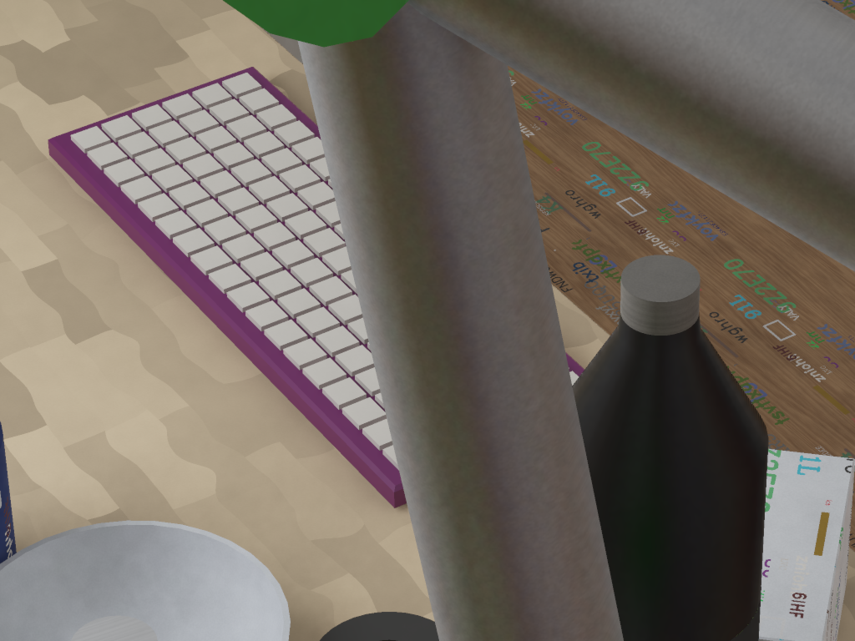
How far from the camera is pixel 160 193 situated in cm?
194.3

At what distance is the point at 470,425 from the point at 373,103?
0.404 feet

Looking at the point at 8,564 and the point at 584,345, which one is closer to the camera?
the point at 8,564

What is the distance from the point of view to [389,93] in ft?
3.680

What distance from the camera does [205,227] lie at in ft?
6.281

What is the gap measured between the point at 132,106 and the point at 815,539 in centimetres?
58.0

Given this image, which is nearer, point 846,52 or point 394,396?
point 846,52

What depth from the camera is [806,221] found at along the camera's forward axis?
1.069 meters

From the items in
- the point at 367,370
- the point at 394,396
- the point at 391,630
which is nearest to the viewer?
the point at 394,396

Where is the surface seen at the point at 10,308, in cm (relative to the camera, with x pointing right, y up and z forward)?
(-21.6, 0.6, 189.0)

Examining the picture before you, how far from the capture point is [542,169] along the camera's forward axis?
3436 mm

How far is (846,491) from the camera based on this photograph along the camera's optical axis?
1.644m

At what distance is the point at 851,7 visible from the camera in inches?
143.74

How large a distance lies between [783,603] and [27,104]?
2.101 feet

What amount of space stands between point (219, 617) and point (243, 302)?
0.237 meters

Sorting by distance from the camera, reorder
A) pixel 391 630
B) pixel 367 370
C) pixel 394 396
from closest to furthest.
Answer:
pixel 394 396 < pixel 391 630 < pixel 367 370

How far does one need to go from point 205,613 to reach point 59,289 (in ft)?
0.932

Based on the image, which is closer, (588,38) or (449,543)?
(588,38)

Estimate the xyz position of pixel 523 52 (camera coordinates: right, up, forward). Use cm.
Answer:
(2.8, 8.0, 108.5)

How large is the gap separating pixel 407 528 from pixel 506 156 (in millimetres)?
616

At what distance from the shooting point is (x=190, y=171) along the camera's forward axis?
1.956 meters

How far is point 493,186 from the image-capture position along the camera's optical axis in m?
1.149

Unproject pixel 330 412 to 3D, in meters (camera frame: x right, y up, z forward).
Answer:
(-0.048, -0.045, 1.794)
